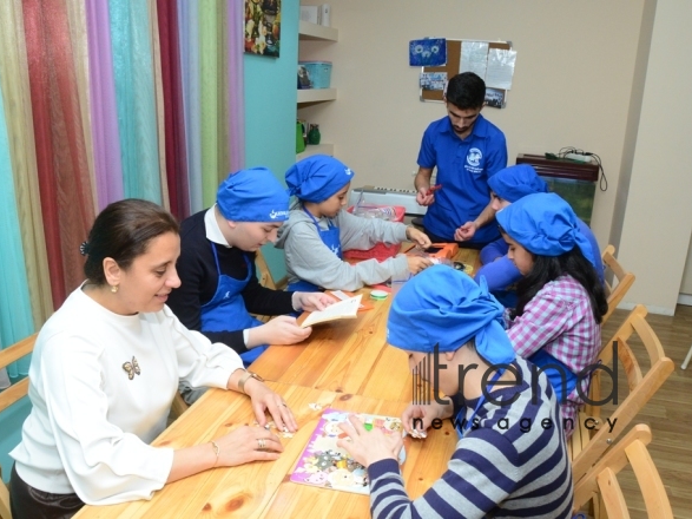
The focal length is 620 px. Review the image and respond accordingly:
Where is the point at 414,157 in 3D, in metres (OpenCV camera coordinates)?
(0.57, -0.85, 5.13)

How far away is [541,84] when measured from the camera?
474 cm

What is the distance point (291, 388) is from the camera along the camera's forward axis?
5.19 feet

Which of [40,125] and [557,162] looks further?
[557,162]

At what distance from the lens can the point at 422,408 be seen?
1.42 metres

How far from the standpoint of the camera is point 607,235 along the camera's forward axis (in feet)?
16.2

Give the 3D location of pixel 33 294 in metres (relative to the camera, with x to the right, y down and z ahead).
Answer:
(-1.08, 0.12, 2.13)

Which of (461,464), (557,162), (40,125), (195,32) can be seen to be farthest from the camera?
(557,162)

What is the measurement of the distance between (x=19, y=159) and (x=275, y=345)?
1044mm

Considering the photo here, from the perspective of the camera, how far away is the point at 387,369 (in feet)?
5.59

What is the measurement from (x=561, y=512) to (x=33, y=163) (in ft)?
6.26

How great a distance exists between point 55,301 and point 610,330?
3421 millimetres

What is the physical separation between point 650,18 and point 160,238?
159 inches

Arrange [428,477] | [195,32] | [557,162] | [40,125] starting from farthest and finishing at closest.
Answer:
[557,162] > [195,32] > [40,125] > [428,477]

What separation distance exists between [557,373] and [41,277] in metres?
1.75

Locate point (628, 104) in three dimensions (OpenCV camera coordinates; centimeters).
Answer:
(215, -118, 465)

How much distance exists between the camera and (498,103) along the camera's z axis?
4.86 m

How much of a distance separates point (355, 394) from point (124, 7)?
1895 millimetres

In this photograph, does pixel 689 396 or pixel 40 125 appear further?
pixel 689 396

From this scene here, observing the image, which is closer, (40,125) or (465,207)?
(40,125)

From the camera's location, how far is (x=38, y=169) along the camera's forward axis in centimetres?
214

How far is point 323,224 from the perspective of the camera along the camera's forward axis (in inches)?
97.9

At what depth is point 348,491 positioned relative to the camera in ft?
3.90
